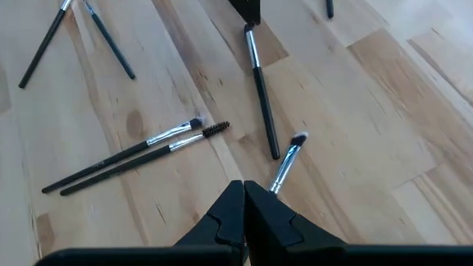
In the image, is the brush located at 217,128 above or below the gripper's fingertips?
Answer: above
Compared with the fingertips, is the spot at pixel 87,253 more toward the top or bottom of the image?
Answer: bottom
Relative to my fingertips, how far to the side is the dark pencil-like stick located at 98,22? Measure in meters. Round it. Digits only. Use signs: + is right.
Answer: -0.15
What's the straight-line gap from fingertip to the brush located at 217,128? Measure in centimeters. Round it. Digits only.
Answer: 12
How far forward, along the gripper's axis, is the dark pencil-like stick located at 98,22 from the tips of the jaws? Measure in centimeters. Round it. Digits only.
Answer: 23
